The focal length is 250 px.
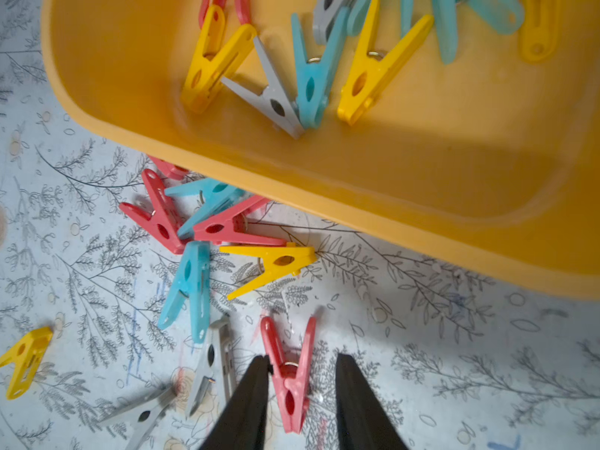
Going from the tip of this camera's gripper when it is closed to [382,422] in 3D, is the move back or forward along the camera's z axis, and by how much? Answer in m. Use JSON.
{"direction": "back", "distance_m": 0.032}

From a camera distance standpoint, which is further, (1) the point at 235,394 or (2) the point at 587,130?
(2) the point at 587,130

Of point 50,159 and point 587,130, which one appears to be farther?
point 50,159

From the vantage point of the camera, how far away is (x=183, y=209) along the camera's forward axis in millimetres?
168

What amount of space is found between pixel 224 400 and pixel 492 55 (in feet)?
0.715

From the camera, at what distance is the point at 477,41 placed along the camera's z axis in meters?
0.122

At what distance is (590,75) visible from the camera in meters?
0.110

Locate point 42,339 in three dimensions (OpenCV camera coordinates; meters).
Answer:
(-0.196, 0.081, 0.192)

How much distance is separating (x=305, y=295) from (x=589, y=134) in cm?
14.7

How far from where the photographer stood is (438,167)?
0.412ft

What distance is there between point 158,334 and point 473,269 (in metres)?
0.187

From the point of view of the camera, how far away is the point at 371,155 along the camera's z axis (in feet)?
0.439

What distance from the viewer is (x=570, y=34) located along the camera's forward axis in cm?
11.2

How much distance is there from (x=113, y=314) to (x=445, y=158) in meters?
0.232

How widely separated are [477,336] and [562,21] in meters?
0.140

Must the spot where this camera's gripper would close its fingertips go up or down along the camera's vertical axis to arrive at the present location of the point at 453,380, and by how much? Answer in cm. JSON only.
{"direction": "down", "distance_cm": 2.1}

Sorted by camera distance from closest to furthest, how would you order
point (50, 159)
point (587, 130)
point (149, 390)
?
point (587, 130), point (149, 390), point (50, 159)

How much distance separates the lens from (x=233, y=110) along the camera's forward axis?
154 mm

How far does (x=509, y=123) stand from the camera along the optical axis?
118 mm

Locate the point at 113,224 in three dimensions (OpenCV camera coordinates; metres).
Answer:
(-0.135, 0.000, 0.184)

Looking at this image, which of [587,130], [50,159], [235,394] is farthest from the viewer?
[50,159]

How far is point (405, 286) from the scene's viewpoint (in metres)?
0.131

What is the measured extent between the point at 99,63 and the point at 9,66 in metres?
0.180

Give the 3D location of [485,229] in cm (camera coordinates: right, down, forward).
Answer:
(8.7, 0.2, 11.7)

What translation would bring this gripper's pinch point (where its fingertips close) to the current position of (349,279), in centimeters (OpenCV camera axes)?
(2.6, -2.3, 4.4)

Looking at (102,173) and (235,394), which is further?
(102,173)

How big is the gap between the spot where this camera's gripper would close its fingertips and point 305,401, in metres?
0.062
